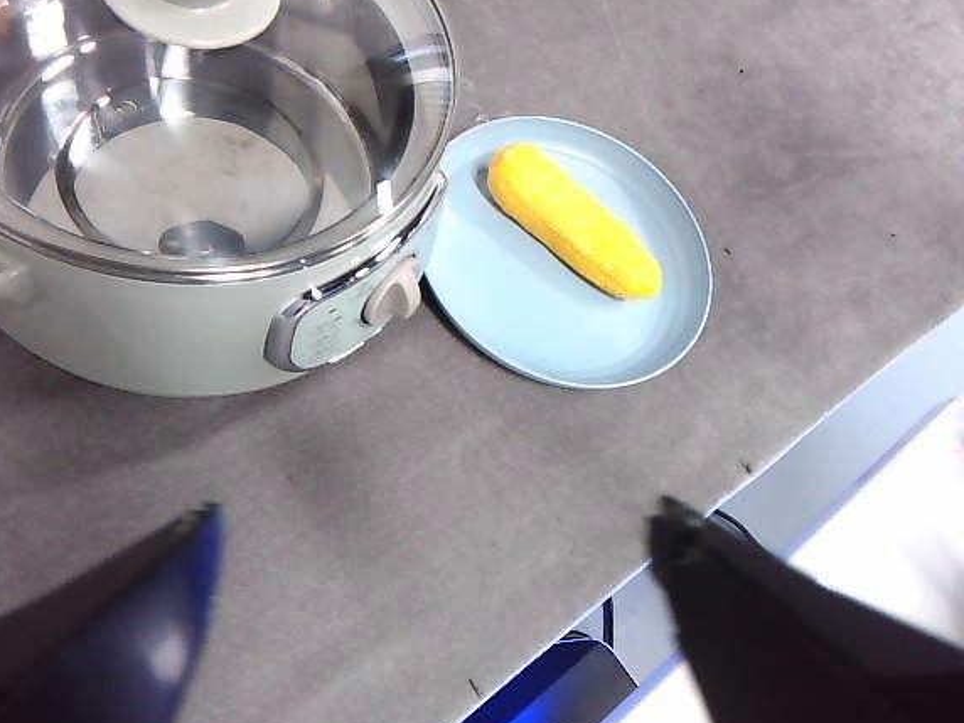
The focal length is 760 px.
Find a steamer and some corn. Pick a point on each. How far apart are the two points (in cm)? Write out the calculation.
Steamer: pixel (140, 326), depth ≈ 31.9 cm
Corn: pixel (575, 218), depth ≈ 48.3 cm
Offset across the image ≈ 22.4 cm
Depth offset = 48.3 − 31.9 = 16.4 cm
Straight-line distance = √(offset across the image² + depth offset²) = √(22.4² + 16.4²) = 27.8 cm
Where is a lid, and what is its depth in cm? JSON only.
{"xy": [359, 66], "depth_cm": 40.8}
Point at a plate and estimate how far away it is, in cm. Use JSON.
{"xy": [560, 326], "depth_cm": 47.5}
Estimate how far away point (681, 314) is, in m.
0.491
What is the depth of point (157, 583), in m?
0.104
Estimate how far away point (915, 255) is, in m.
0.580
